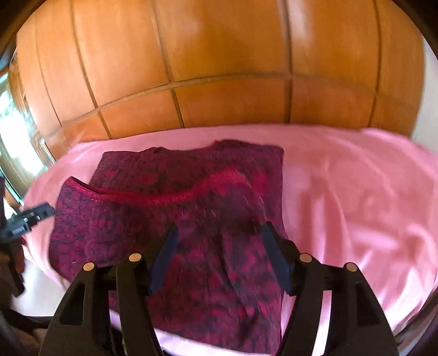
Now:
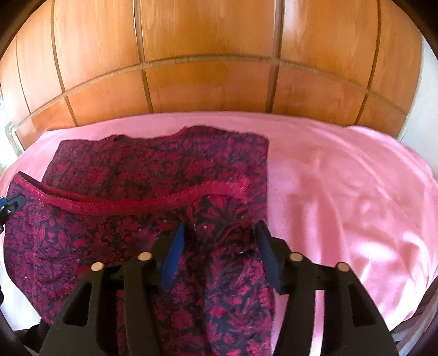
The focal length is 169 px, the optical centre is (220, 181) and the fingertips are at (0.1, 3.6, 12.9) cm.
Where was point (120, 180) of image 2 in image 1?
[169, 181]
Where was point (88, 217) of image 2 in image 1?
[143, 209]
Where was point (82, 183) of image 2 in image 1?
[134, 184]
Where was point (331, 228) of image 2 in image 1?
[336, 220]
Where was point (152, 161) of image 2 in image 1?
[193, 168]
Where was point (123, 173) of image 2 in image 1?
[171, 176]
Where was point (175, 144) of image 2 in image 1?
[210, 155]
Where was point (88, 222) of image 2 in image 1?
[144, 212]
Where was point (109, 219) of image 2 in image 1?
[162, 209]
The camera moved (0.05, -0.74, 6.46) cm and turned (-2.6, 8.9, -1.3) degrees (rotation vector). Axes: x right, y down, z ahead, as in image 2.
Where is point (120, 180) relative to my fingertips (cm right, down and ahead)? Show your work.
In image 1: (169, 181)
Lens distortion: too large to triangulate
Estimated depth ≈ 21.2 cm
Right of the camera ≈ -14.2 cm
Down from the camera ≈ -0.1 cm
Offset = (right, down, depth) − fingertips = (-14.2, -0.1, 21.2) − (0.1, 3.6, 12.9) = (-14.3, -3.7, 8.3) cm
Would closing now pinch that exact spot? no
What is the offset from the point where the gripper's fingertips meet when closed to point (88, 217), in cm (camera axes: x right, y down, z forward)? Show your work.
In image 1: (143, 209)
Lens distortion: too large to triangulate
Estimated depth ≈ 16.1 cm
Right of the camera ≈ -16.6 cm
Down from the camera ≈ 4.6 cm
Offset = (right, down, depth) − fingertips = (-16.6, 4.6, 16.1) − (0.1, 3.6, 12.9) = (-16.7, 1.0, 3.2) cm
Would closing now pinch that exact spot? no
